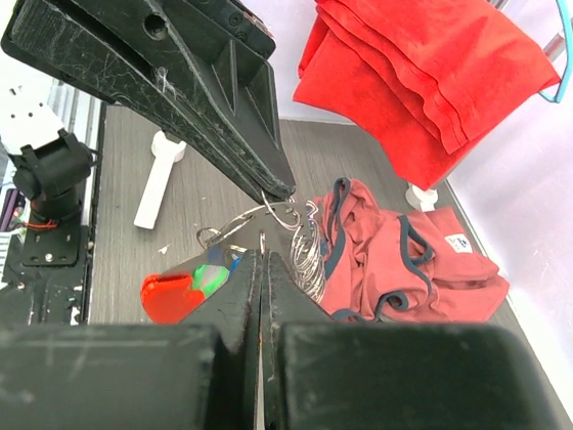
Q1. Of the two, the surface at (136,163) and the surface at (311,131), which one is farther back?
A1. The surface at (311,131)

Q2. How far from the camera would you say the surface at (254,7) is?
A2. Approx. 71.4 cm

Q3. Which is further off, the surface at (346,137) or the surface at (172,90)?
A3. The surface at (346,137)

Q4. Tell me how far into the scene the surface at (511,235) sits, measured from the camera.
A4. Approx. 76.2 cm

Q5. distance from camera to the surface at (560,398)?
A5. Approx. 65.4 cm

